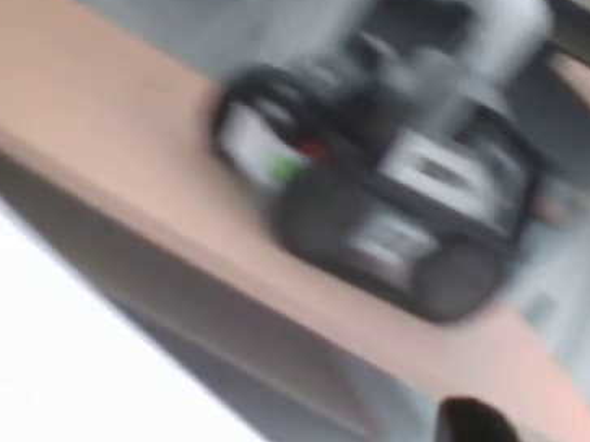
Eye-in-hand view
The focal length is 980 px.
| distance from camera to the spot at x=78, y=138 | 19.0 cm |
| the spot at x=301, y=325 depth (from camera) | 18.1 cm |
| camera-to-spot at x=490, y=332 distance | 17.3 cm |
